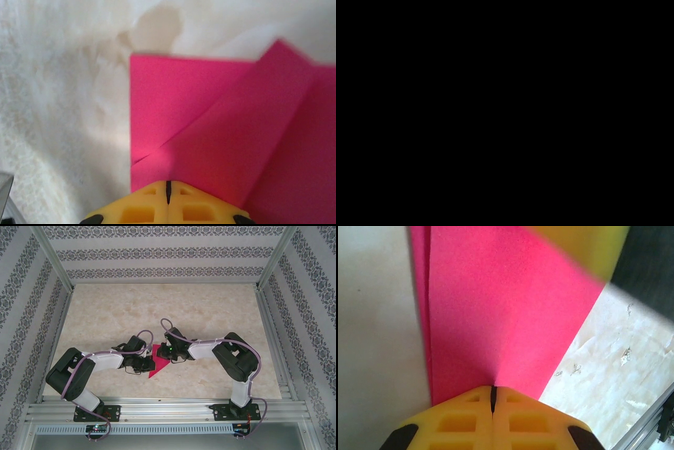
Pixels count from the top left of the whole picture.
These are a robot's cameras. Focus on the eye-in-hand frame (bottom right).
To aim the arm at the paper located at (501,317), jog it 0.003 m right and 0.033 m up.
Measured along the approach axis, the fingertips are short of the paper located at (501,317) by 0.006 m.
